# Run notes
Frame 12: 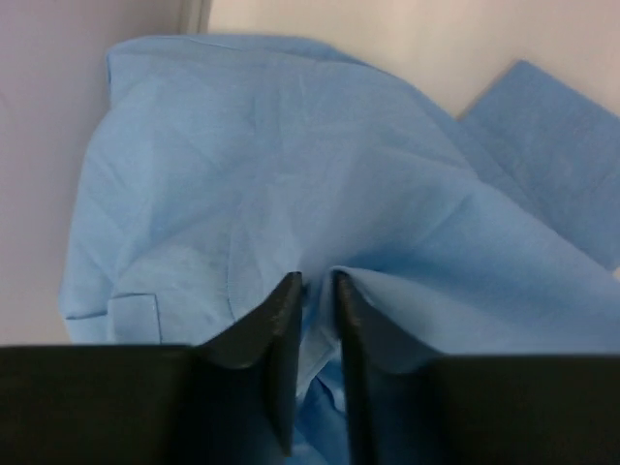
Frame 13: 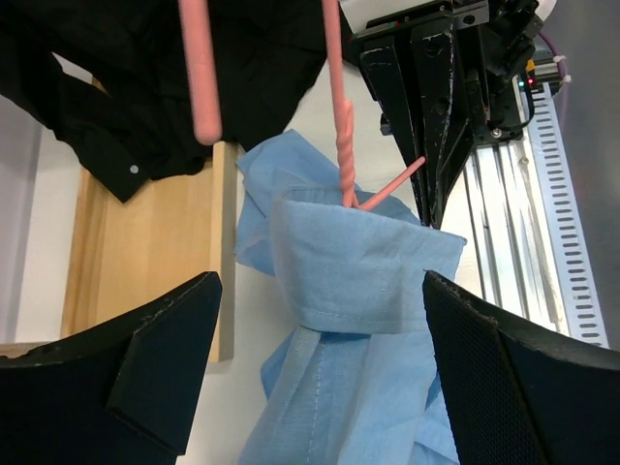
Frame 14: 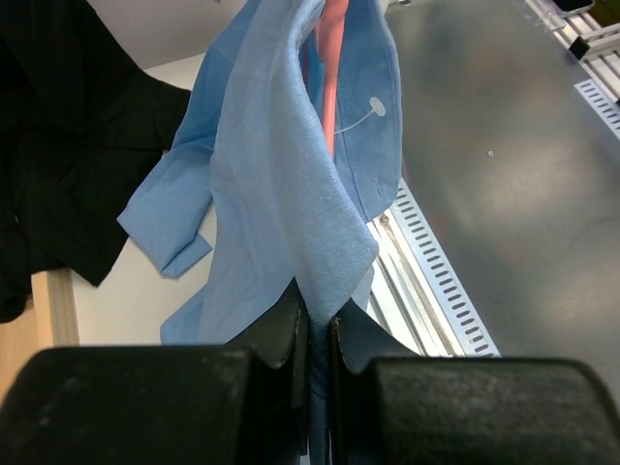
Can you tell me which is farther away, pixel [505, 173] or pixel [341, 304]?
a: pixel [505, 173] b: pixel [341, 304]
a: pixel [505, 173]
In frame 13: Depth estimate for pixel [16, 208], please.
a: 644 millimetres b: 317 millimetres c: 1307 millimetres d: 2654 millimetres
a: 644 millimetres
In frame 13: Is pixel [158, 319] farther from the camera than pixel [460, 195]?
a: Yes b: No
b: No
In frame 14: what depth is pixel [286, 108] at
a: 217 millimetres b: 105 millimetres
b: 105 millimetres
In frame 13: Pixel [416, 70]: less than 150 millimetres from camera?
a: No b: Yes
a: No
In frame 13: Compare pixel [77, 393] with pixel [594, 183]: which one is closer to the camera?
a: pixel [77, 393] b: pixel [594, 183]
a: pixel [77, 393]
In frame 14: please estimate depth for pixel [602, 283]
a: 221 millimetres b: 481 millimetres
b: 481 millimetres
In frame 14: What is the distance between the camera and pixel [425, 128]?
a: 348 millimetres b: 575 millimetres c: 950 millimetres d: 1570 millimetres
b: 575 millimetres
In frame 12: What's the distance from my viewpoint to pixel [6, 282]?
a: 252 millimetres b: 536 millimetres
a: 252 millimetres
